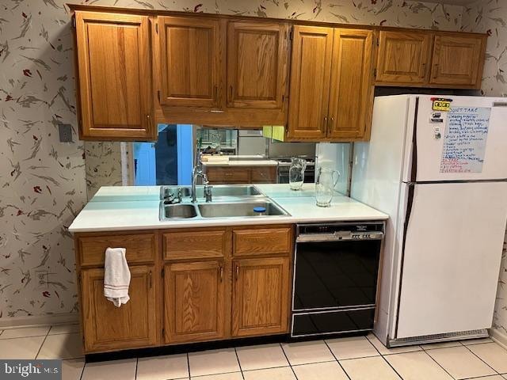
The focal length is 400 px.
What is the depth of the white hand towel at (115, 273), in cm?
223.0
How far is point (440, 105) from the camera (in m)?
2.375
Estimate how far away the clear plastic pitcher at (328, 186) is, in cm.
297.3
